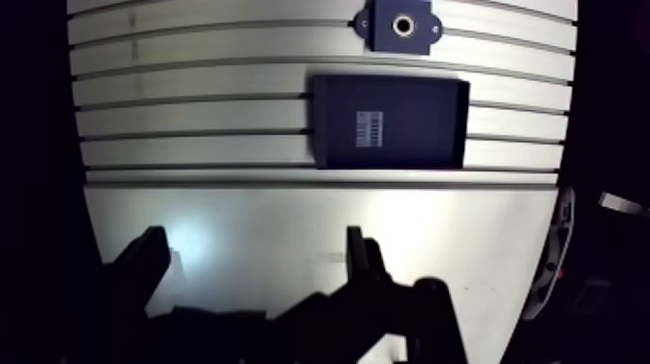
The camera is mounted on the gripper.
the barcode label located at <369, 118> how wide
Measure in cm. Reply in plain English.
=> Width-wise, the barcode label located at <369, 118> comes in at 3.6 cm.
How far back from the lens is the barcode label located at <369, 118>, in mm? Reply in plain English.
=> The barcode label located at <369, 118> lies at roughly 497 mm from the camera.
